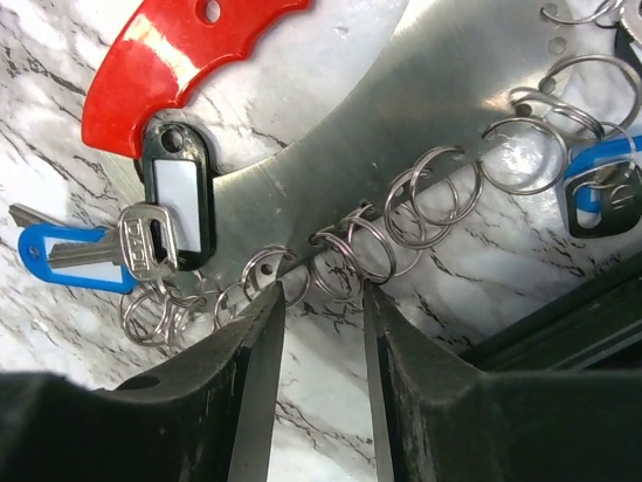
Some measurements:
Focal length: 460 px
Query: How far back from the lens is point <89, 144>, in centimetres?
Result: About 14.8 cm
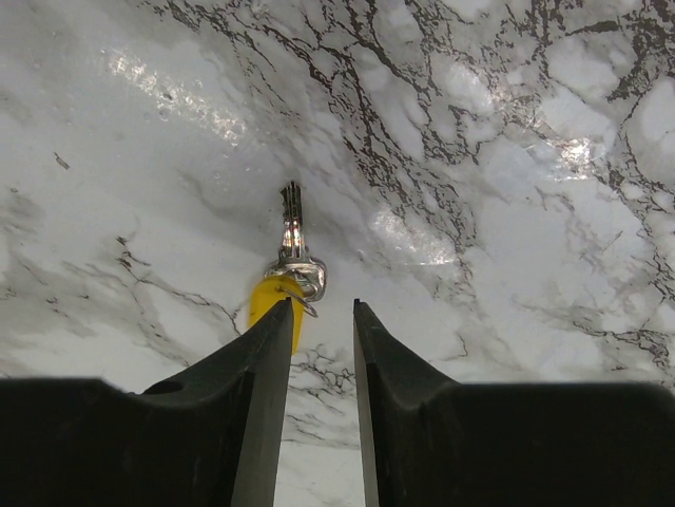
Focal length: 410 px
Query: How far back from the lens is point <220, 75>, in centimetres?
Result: About 12.5 cm
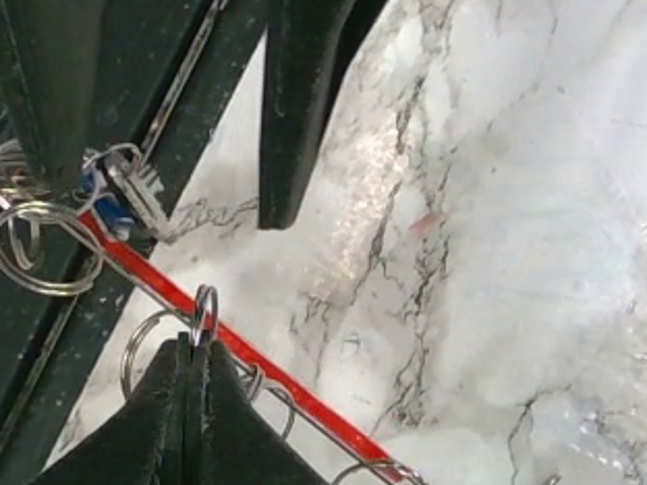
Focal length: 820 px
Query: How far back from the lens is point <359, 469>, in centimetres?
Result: About 27.4 cm
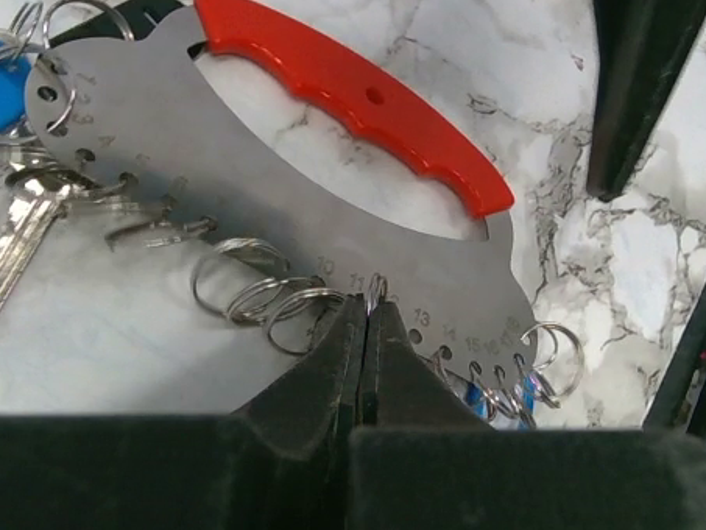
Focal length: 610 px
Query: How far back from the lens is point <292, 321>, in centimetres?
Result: About 16.5 cm
